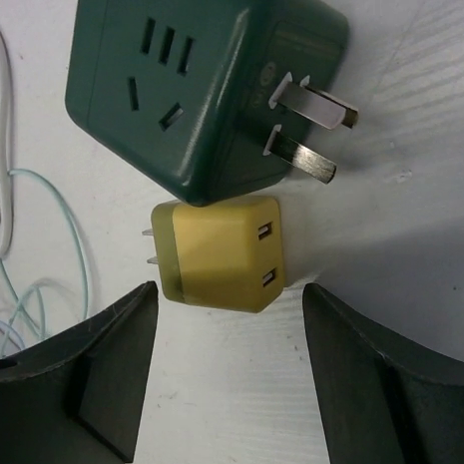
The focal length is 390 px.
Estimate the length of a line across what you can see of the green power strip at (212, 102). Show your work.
True size ≈ 7.8 cm
Endpoints: (66, 102), (341, 102)
Size in pixels = 341 − 66 = 275 px
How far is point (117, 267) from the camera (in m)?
0.215
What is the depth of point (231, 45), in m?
0.081
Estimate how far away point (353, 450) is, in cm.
9.1
